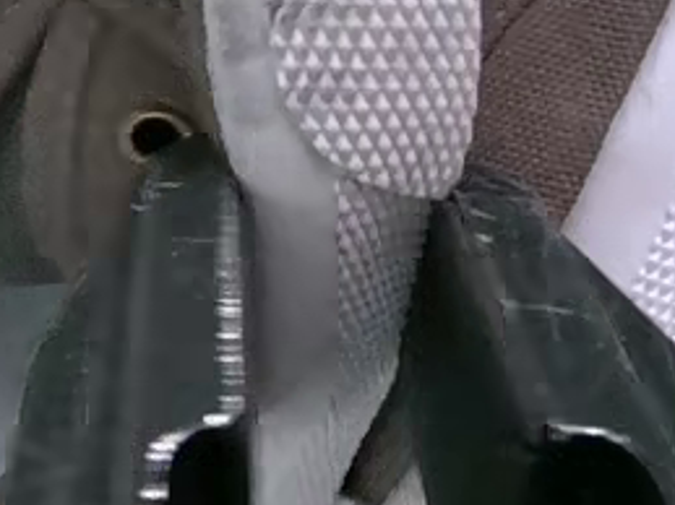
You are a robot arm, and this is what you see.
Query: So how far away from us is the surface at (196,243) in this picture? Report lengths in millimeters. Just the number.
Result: 73
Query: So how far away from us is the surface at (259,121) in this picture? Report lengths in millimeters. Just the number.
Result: 76
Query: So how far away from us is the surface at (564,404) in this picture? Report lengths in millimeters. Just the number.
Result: 67
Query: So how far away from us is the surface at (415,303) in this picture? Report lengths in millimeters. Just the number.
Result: 88
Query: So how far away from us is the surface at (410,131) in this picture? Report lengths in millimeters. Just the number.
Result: 78
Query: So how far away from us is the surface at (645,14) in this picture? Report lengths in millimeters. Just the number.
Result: 95
